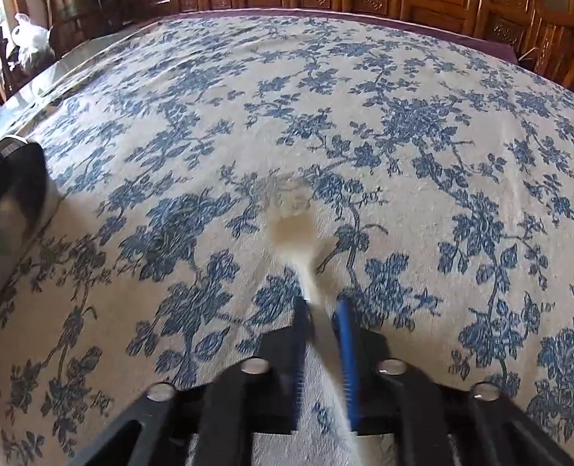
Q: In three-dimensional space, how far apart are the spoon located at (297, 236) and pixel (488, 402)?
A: 117 millimeters.
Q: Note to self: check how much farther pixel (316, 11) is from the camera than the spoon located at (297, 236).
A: 729 millimeters.
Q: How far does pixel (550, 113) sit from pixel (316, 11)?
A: 953 millimeters.
